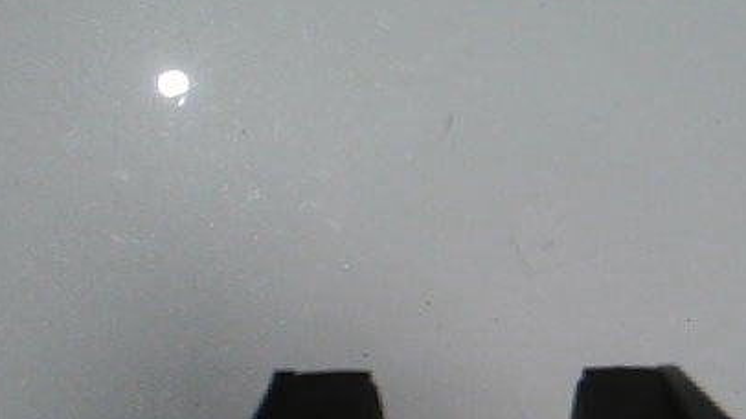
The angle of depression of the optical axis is 66 deg.
